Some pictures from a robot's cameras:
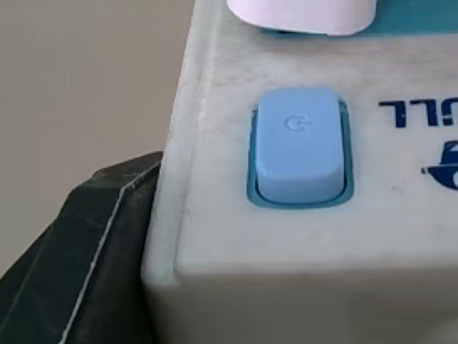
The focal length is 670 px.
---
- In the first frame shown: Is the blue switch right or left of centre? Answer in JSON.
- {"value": "right"}
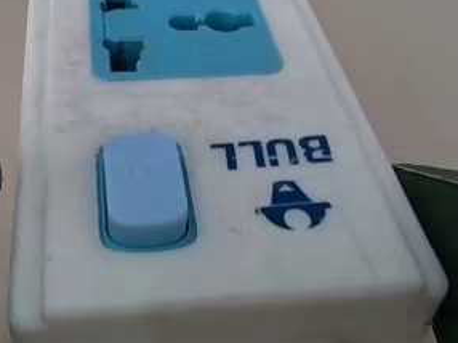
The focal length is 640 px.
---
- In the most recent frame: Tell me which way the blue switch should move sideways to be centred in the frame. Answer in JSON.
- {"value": "right"}
